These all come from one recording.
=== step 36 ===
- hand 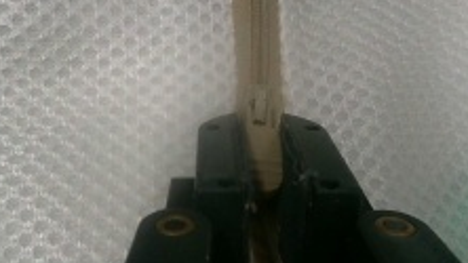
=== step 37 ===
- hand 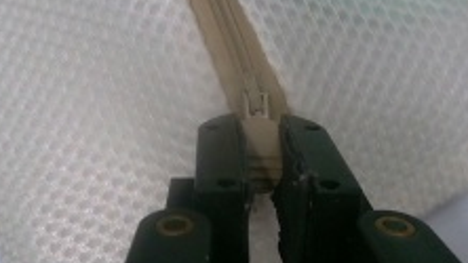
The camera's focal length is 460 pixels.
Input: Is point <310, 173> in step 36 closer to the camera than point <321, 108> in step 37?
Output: Yes.
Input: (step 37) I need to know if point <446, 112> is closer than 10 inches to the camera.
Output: Yes.
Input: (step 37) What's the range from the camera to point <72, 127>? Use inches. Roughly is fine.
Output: 5 inches.
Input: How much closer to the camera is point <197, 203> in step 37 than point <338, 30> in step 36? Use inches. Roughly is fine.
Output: 2 inches.
